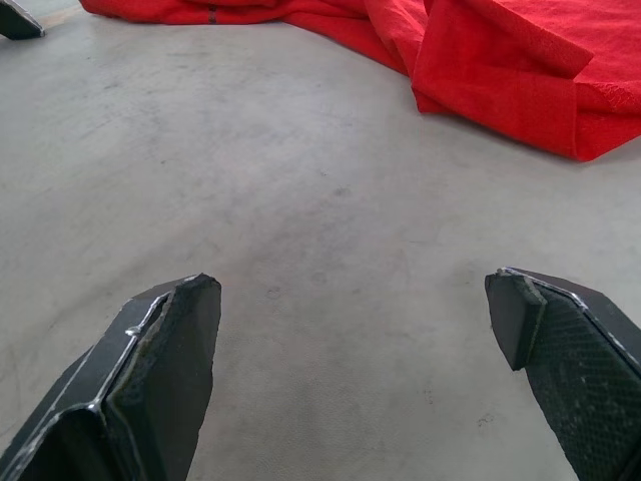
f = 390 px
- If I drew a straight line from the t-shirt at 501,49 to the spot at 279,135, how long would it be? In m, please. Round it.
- approx. 0.11m
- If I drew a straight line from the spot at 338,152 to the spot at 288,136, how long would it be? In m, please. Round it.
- approx. 0.03m
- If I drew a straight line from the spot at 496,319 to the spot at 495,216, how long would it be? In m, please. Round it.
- approx. 0.06m
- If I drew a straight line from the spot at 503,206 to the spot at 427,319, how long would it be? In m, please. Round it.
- approx. 0.06m
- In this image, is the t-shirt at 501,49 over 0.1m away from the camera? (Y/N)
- Y
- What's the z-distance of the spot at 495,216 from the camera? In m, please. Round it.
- approx. 0.15m
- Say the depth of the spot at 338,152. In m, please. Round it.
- approx. 0.18m
